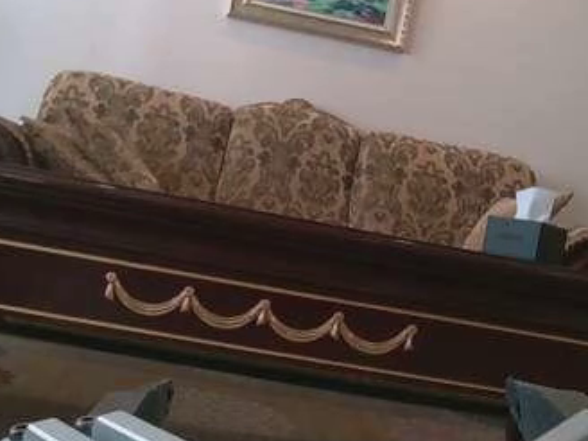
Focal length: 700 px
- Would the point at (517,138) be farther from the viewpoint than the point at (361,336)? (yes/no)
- yes
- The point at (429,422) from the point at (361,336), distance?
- about 3.7 feet
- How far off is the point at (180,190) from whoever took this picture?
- about 8.7 feet
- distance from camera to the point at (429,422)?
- about 6.6 feet
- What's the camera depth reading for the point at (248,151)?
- about 9.1 feet
